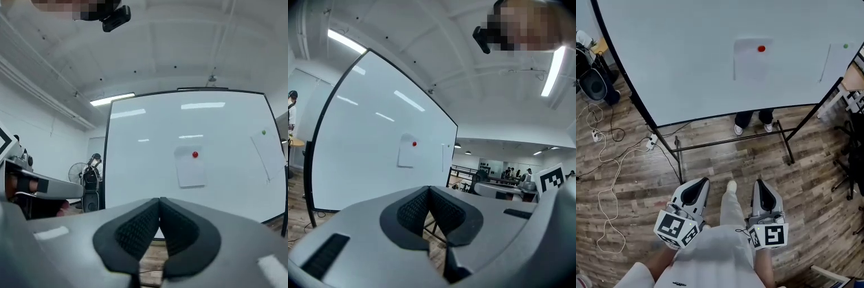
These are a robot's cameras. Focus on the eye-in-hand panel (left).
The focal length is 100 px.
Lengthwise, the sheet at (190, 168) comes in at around 21 cm.
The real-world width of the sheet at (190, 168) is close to 14 cm.
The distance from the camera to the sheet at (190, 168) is 50 cm.
